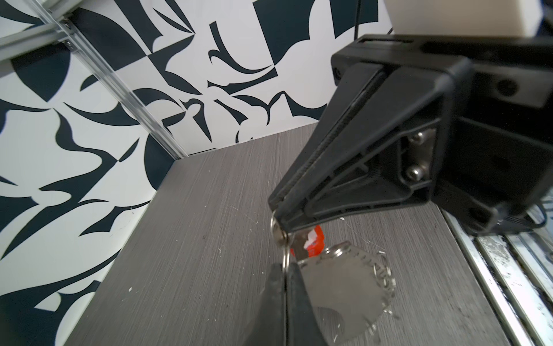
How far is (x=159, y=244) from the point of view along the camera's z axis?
46.1 centimetres

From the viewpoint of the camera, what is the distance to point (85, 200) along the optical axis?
1.552 feet

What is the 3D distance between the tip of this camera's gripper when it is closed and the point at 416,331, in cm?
24.0

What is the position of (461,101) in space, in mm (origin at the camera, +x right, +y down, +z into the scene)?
(65, -22, 70)

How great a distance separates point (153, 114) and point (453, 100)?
0.79 m

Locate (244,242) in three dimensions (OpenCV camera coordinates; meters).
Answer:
(-0.074, 0.140, 0.381)

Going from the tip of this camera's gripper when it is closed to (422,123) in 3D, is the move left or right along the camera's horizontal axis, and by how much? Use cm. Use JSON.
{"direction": "right", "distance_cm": 5.1}

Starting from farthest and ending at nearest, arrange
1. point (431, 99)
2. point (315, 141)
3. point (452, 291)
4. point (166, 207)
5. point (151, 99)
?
point (151, 99) → point (166, 207) → point (452, 291) → point (315, 141) → point (431, 99)

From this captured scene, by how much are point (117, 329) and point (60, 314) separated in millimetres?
157

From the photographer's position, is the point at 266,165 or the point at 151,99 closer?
the point at 266,165

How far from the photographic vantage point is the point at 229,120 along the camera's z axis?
2.172 ft

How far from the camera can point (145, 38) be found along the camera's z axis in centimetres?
51.1

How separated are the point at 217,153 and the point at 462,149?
0.63 meters

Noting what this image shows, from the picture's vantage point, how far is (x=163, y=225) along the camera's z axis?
1.637ft

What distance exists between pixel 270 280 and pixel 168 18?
622mm

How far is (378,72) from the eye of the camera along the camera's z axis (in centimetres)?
8.4

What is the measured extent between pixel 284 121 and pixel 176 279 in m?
0.49

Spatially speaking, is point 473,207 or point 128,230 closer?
point 473,207

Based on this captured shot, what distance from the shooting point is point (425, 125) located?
0.07m

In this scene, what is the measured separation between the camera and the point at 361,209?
3.81 inches

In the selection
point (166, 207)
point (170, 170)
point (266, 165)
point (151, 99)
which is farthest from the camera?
point (170, 170)

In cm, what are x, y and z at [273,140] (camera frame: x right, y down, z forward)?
(-2.4, -7.4, 57.6)

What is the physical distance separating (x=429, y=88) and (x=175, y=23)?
0.61 meters

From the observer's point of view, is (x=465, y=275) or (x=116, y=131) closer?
(x=465, y=275)

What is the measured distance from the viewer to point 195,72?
0.56 meters

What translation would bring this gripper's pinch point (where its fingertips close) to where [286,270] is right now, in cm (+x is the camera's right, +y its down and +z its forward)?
(0.2, -0.6, -0.7)

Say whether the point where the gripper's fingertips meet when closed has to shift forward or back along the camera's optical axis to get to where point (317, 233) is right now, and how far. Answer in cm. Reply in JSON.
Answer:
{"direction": "forward", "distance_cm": 1.9}
